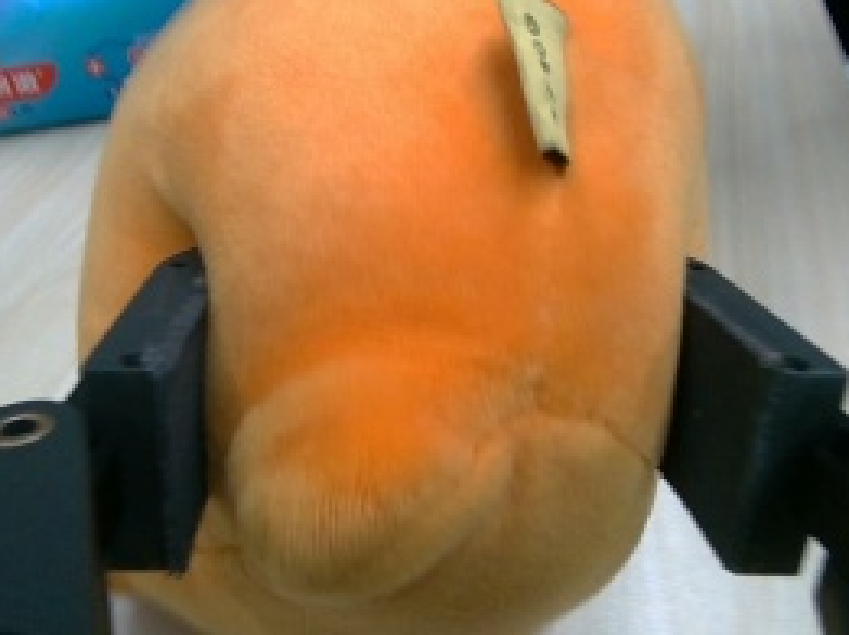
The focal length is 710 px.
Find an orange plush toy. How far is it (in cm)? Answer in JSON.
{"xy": [447, 268], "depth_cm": 7.2}
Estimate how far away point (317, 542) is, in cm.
6.7
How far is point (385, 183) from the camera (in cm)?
7.3
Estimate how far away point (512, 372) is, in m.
0.072
